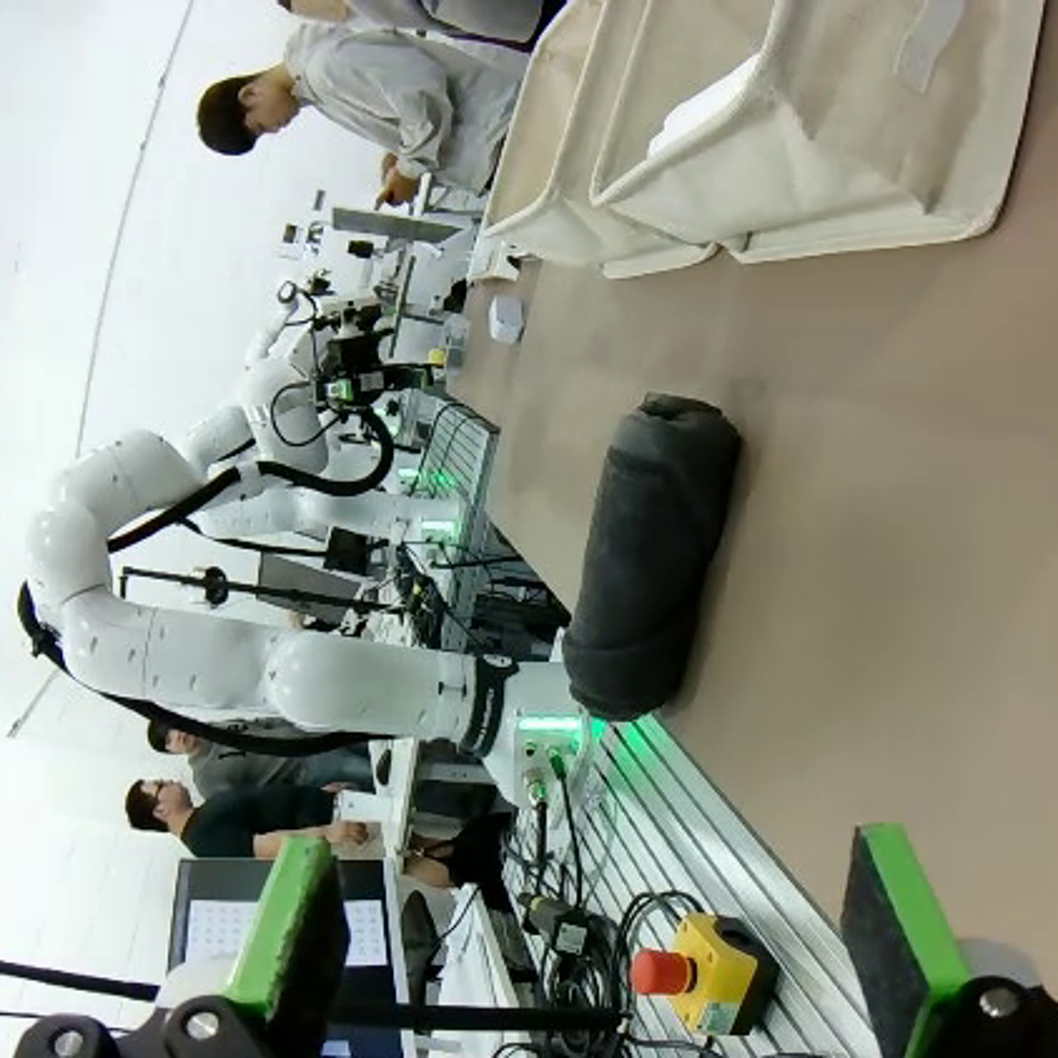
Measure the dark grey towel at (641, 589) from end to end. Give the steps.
Physical size ≈ 20.5 cm
Edge pixels: (613, 718), (684, 400)
Size in pixels = √((684 - 613)² + (718 - 400)²) = 326 px
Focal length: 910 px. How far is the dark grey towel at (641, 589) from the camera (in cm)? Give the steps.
Depth = focal length · physical size / size in pixels = 910 · 20.5 / 326 = 57.2 cm
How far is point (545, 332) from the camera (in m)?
1.092
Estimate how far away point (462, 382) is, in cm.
272.8
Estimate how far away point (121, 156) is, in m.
4.006
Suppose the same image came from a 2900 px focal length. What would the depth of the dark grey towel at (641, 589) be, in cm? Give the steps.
Depth = focal length · physical size / size in pixels = 2900 · 20.5 / 326 = 182.4 cm
